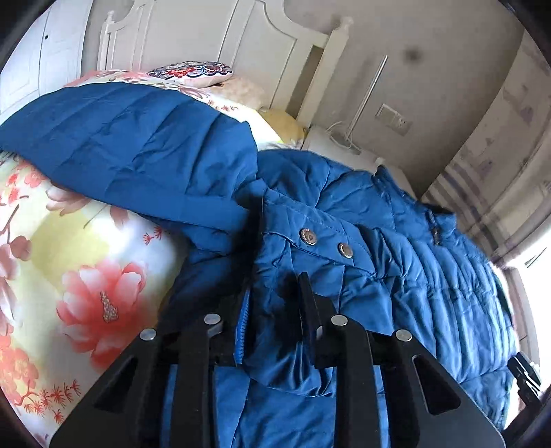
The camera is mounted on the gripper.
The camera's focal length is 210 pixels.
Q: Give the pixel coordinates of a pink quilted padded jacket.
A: I can't see the pink quilted padded jacket here.
